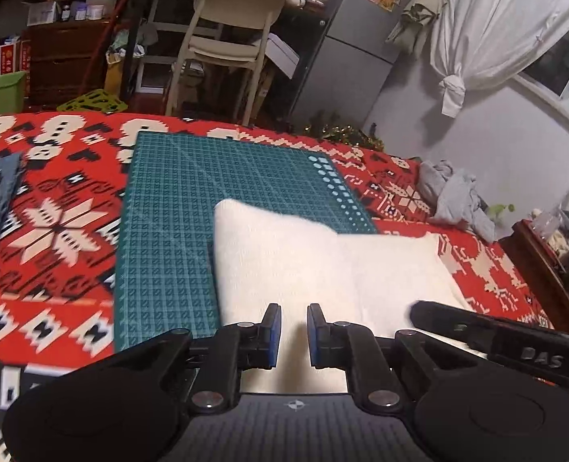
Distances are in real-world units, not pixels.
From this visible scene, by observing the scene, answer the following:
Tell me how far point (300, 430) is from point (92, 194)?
0.299 metres

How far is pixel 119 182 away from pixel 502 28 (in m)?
1.592

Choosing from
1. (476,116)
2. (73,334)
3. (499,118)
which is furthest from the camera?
(476,116)

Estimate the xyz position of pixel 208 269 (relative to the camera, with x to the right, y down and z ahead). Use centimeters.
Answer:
(-6.4, 3.2, 24.6)

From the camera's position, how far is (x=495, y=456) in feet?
0.104

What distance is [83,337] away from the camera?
0.165 m

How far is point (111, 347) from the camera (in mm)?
169

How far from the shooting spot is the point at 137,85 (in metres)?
1.522

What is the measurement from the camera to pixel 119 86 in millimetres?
1276

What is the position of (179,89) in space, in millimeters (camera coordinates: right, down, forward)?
(-574, -774, 1433)

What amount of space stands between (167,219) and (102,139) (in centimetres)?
17.7

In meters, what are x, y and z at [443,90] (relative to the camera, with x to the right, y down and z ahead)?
(0.772, -0.701, 1.204)

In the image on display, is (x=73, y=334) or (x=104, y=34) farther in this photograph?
(x=104, y=34)

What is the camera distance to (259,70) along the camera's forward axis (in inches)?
43.83

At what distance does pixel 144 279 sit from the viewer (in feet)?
0.710

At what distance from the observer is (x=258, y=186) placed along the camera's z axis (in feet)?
1.180

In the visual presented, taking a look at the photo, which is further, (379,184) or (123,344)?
(379,184)

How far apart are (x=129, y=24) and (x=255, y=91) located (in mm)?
817

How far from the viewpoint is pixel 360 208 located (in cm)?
39.8

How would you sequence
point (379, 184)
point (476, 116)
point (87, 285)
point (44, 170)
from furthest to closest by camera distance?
point (476, 116)
point (379, 184)
point (44, 170)
point (87, 285)

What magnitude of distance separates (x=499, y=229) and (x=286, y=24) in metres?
1.519

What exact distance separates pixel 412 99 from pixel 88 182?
1751 millimetres

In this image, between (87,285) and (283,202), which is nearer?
(87,285)
